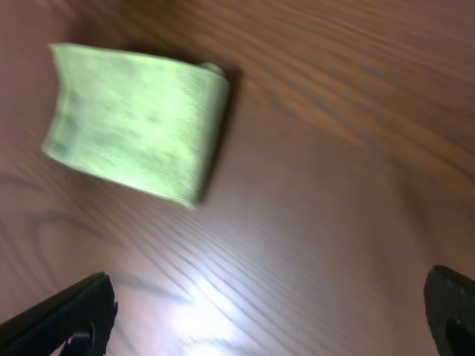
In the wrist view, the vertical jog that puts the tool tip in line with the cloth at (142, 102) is 1.6 cm up.
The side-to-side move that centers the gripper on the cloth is 10.2 cm to the left.
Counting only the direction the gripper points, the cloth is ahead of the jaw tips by 20.0 cm.
